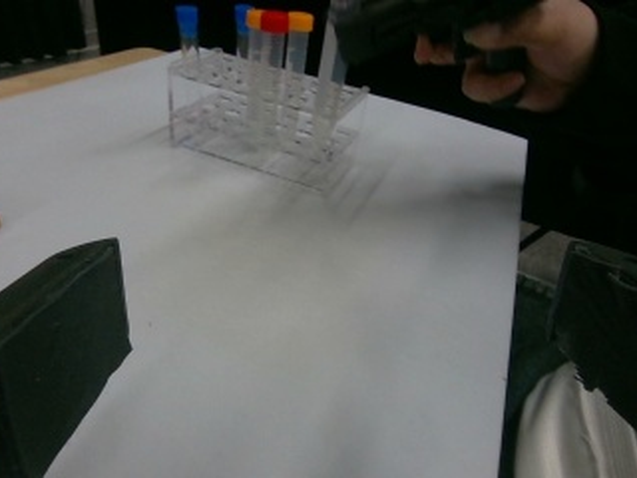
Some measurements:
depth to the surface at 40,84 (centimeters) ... 50.4
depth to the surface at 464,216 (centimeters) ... 37.3
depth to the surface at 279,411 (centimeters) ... 20.0
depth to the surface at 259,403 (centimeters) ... 20.1
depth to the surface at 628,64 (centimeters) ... 28.3
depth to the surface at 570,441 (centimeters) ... 21.6
